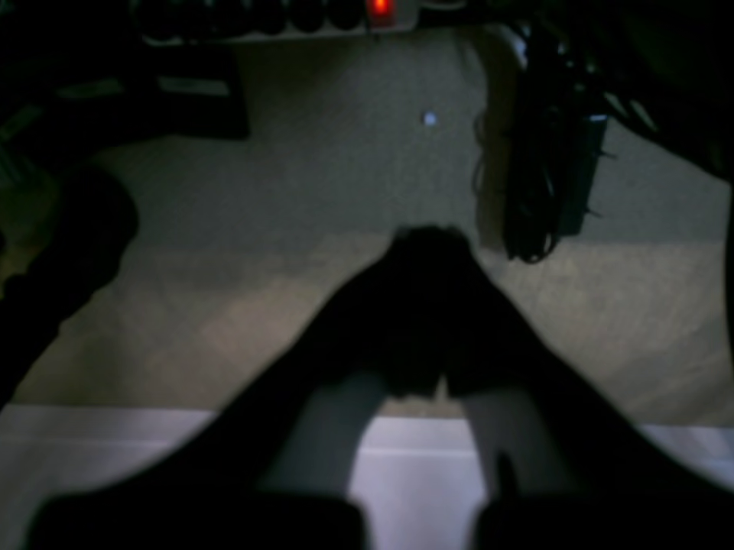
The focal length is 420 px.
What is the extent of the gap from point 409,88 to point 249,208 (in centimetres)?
17.1

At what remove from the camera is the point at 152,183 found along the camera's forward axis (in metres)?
0.374

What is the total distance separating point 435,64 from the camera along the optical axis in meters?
0.278

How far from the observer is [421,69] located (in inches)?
11.04

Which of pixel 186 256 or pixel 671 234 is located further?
pixel 186 256

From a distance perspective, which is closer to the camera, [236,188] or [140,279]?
[236,188]

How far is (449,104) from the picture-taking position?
292mm

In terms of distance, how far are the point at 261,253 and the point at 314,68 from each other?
0.177 m

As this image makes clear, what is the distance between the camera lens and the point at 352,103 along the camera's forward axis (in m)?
0.303

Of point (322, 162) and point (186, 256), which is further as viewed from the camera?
point (186, 256)

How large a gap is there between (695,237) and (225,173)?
407 millimetres

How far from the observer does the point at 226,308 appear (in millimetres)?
457

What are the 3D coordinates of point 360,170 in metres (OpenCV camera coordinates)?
(-0.004, -0.083, 0.336)

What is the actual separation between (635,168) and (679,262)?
0.370 ft

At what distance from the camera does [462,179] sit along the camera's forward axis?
32.6 centimetres

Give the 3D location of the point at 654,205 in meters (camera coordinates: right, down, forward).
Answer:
(0.241, -0.059, 0.321)

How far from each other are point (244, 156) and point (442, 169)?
0.516 feet

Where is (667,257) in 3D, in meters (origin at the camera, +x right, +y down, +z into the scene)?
(0.275, -0.016, 0.348)

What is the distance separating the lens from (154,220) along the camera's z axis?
397mm

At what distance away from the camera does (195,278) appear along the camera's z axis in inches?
17.17

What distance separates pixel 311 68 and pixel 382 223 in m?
0.132
